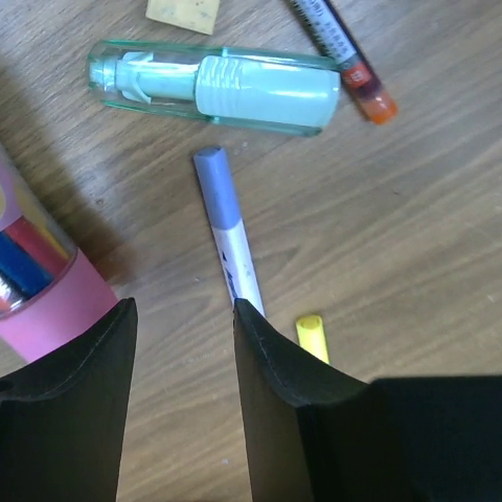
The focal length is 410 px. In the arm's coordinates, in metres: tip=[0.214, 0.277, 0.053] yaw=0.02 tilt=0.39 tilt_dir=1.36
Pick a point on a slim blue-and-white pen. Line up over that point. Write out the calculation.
Slim blue-and-white pen: pixel (217, 185)
Going straight down, the gripper lands at: (178, 261)
Gap right in the picture ≈ 0.015 m
Gap up in the picture ≈ 0.037 m
Picture right, in the arm's axes = (cos(yaw), sin(yaw)) = (cos(0.02), sin(0.02)) = (1.000, 0.020)
Picture up, in the arm's axes = (-sin(yaw), cos(yaw)) = (-0.020, 1.000)
Move = gap right · picture right + gap up · picture up = 0.015 · (1.000, 0.020) + 0.037 · (-0.020, 1.000) = (0.014, 0.037) m
Target = tip + move = (0.214, 0.277) + (0.014, 0.037) = (0.228, 0.314) m
Distance to move = √(0.014² + 0.037²) = 0.040 m
Already lined up (within 0.02 m)? 0.040 ≥ 0.02, so no
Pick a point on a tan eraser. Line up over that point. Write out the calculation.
Tan eraser: pixel (191, 15)
Going straight down, the gripper lands at: (178, 261)
Gap right in the picture ≈ 0.006 m
Gap up in the picture ≈ 0.094 m
Picture right, in the arm's axes = (cos(yaw), sin(yaw)) = (cos(0.02), sin(0.02)) = (1.000, 0.020)
Picture up, in the arm's axes = (-sin(yaw), cos(yaw)) = (-0.020, 1.000)
Move = gap right · picture right + gap up · picture up = 0.006 · (1.000, 0.020) + 0.094 · (-0.020, 1.000) = (0.004, 0.094) m
Target = tip + move = (0.214, 0.277) + (0.004, 0.094) = (0.218, 0.371) m
Distance to move = √(0.004² + 0.094²) = 0.094 m
Already lined up (within 0.02 m)? 0.094 ≥ 0.02, so no
